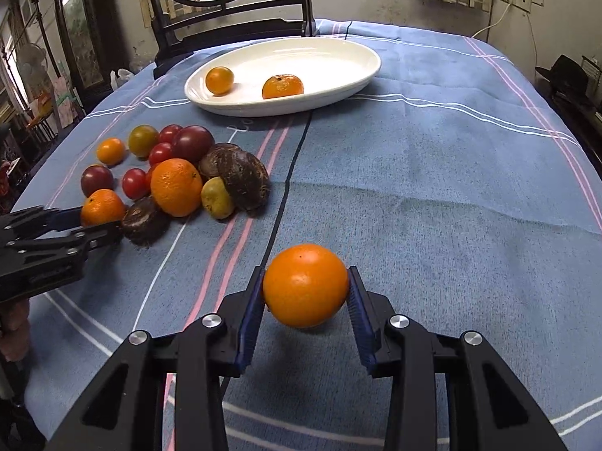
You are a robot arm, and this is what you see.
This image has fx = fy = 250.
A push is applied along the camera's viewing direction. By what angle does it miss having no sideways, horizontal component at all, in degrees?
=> 36°
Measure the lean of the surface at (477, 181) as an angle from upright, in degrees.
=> 90°
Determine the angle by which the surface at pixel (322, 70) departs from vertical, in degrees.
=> 87°
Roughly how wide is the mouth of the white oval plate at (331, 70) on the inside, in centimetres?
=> 25 cm
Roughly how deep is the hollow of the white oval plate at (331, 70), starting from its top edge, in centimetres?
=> 3 cm
